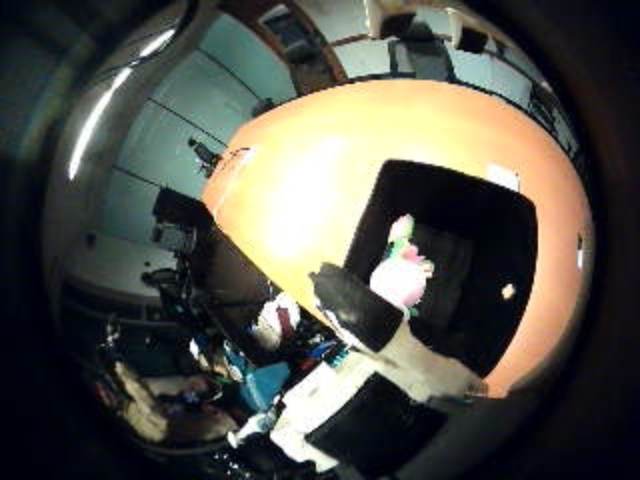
The spot at pixel (x=223, y=259) appears at a camera distance of 2436 mm.
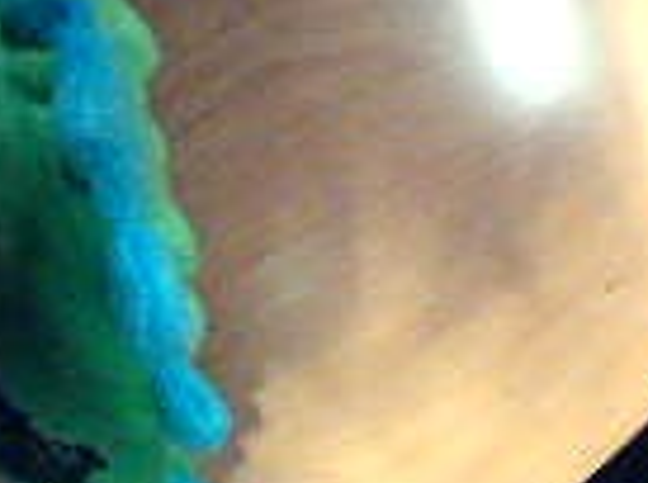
The spot at pixel (x=555, y=456) appears at a camera distance of 135 mm.
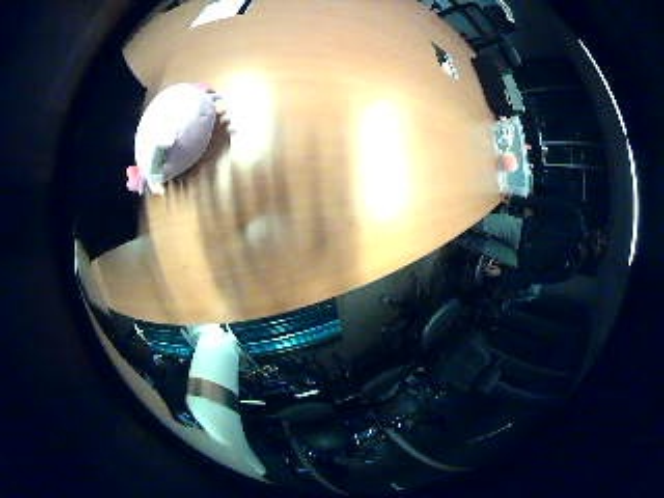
The spot at pixel (x=380, y=351) appears at a camera distance of 1536 mm.
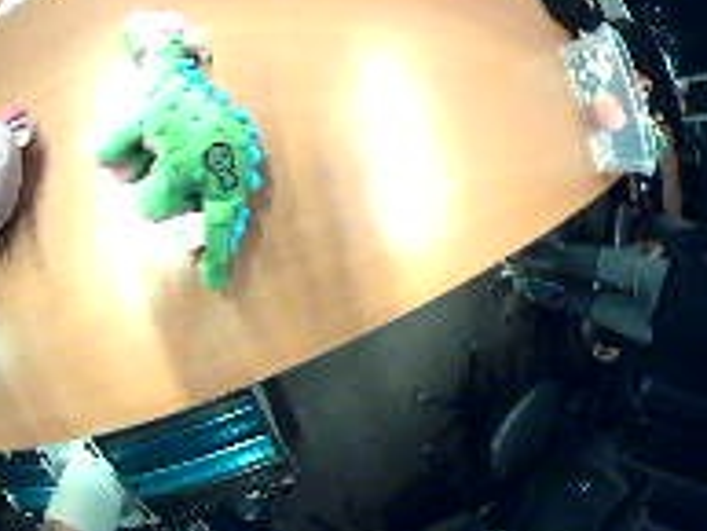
The spot at pixel (x=525, y=111) appears at a camera distance of 454 mm.
